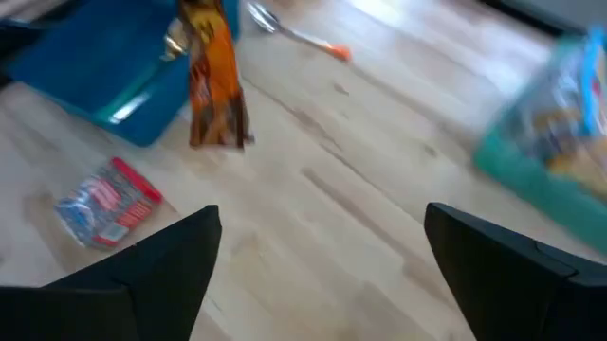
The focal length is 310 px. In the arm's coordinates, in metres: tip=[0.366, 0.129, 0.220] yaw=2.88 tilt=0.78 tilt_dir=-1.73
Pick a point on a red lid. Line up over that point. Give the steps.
Red lid: at (137, 180)
Going straight down, the gripper lands at: (335, 277)
Offset right in the image: about -0.208 m
Offset up in the image: about 0.097 m
Image right, in the arm's axes = (cos(yaw), sin(yaw)) = (cos(2.88), sin(2.88)) = (-0.966, 0.259)
Image up, in the arm's axes = (-sin(yaw), cos(yaw)) = (-0.259, -0.966)
Move = offset right * image right + offset up * image up = -0.208 * (-0.966, 0.259) + 0.097 * (-0.259, -0.966) = (0.176, -0.148) m
Goal = tip + move = (0.366, 0.129) + (0.176, -0.148) = (0.542, -0.019) m
Length of the move = sqrt(0.176^2 + (-0.148)^2) = 0.230 m
Lined up before moving (within 0.02 m)? 0.230 >= 0.02, so no
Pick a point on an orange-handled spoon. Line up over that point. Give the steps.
Orange-handled spoon: at (264, 18)
Going straight down, the gripper lands at: (335, 277)
Offset right in the image: about -0.090 m
Offset up in the image: about 0.366 m
Image right, in the arm's axes = (cos(yaw), sin(yaw)) = (cos(2.88), sin(2.88)) = (-0.966, 0.259)
Image up, in the arm's axes = (-sin(yaw), cos(yaw)) = (-0.259, -0.966)
Move = offset right * image right + offset up * image up = -0.090 * (-0.966, 0.259) + 0.366 * (-0.259, -0.966) = (-0.008, -0.377) m
Goal = tip + move = (0.366, 0.129) + (-0.008, -0.377) = (0.358, -0.248) m
Length of the move = sqrt((-0.008)^2 + (-0.377)^2) = 0.377 m
Lined up before moving (within 0.02 m)? 0.377 >= 0.02, so no
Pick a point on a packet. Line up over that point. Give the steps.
Packet: at (220, 116)
Going straight down, the gripper lands at: (335, 277)
Offset right in the image: about -0.073 m
Offset up in the image: about 0.090 m
Image right, in the arm's axes = (cos(yaw), sin(yaw)) = (cos(2.88), sin(2.88)) = (-0.966, 0.259)
Image up, in the arm's axes = (-sin(yaw), cos(yaw)) = (-0.259, -0.966)
Move = offset right * image right + offset up * image up = -0.073 * (-0.966, 0.259) + 0.090 * (-0.259, -0.966) = (0.047, -0.106) m
Goal = tip + move = (0.366, 0.129) + (0.047, -0.106) = (0.413, 0.023) m
Length of the move = sqrt(0.047^2 + (-0.106)^2) = 0.116 m
Lined up before moving (within 0.02 m)? 0.116 >= 0.02, so no
